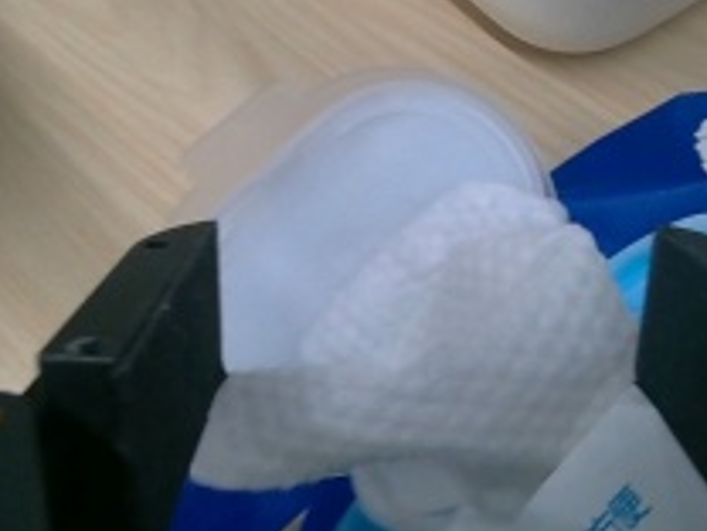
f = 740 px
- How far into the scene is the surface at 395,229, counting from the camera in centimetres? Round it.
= 14
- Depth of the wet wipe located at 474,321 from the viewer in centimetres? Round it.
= 11
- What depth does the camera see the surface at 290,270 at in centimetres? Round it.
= 14
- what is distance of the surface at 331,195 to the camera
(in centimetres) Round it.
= 14
